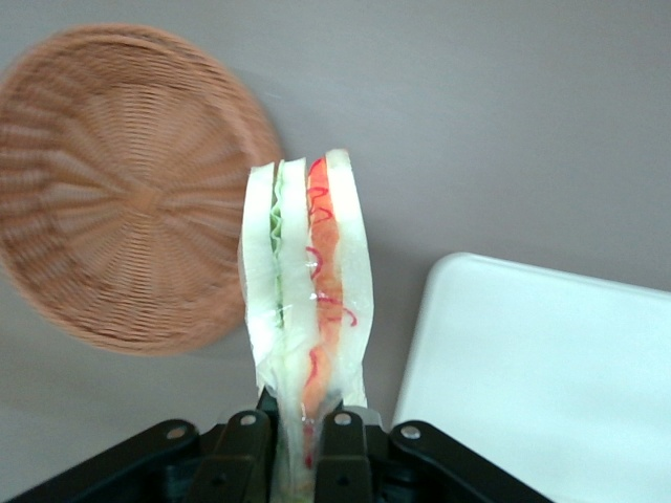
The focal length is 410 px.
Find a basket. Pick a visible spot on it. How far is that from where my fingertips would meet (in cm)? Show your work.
Where the fingertips would meet: at (308, 387), depth ~ 16.3 cm
Basket: at (115, 189), depth ~ 40.2 cm
Ahead = object depth - fingertip depth = 40.2 - 16.3 = 23.9 cm
Right of the fingertips ~ -20.9 cm
Down from the fingertips ~ -12.0 cm
Distance = sqrt(ahead**2 + right**2 + down**2) = sqrt(23.9**2 + (-20.9)**2 + (-12.0)**2) = 33.9 cm
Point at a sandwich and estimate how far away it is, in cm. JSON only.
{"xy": [304, 304], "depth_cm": 14.5}
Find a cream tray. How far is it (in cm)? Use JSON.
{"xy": [545, 367], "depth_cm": 41.5}
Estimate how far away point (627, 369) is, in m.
0.409
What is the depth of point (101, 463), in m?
0.097
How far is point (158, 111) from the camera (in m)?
0.382
